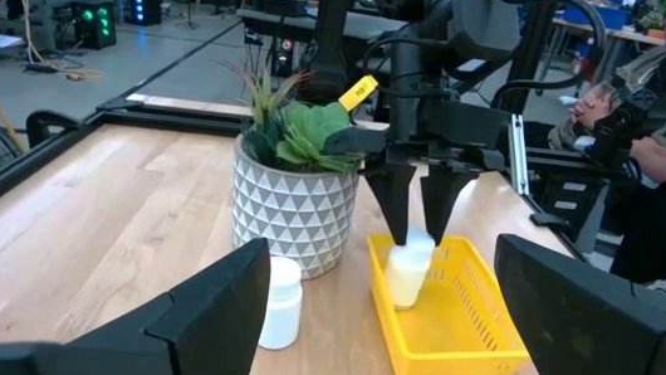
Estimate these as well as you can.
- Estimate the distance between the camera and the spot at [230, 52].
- 4.21 m
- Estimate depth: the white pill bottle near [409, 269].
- 0.39 m
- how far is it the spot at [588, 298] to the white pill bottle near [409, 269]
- 0.32 m
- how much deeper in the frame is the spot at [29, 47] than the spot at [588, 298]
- 3.36 m
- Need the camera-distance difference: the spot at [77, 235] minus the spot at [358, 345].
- 0.08 m
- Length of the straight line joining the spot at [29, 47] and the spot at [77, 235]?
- 3.95 m
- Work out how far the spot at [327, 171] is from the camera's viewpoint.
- 0.39 m
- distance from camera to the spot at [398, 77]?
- 0.37 m
